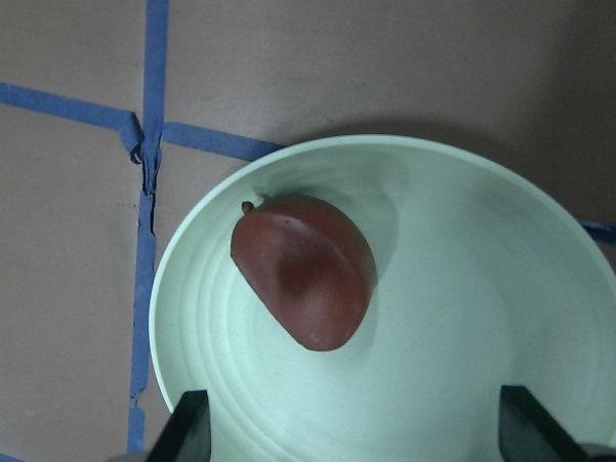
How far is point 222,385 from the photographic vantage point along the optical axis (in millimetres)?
238

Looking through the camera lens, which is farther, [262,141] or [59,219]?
[59,219]

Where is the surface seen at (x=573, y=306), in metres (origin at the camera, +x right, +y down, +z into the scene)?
(0.103, 0.029, 0.183)

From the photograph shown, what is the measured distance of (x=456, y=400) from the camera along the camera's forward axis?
21.7cm

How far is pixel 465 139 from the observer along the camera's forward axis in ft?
0.609

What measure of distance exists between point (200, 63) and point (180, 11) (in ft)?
0.069

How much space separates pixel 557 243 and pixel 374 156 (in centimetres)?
7.4

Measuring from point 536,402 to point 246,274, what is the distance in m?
0.105

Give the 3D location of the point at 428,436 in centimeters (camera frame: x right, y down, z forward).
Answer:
(5.8, 9.9, 22.7)

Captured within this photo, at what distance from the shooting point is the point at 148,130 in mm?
214

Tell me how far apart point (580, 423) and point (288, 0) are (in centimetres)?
20.7

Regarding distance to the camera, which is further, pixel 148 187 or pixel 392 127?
pixel 148 187

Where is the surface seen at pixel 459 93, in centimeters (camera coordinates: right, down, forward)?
(5.8, -5.2, 18.1)

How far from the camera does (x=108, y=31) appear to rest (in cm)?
20.3

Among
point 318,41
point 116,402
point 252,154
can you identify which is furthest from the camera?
point 116,402

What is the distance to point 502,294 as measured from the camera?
19.6 centimetres

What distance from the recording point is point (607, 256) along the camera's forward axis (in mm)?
188

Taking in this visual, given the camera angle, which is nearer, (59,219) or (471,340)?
(471,340)

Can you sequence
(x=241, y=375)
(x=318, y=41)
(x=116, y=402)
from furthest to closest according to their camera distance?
(x=116, y=402) > (x=241, y=375) > (x=318, y=41)

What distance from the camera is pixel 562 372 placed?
19.5cm

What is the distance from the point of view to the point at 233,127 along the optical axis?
205 mm

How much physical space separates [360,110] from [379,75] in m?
0.015
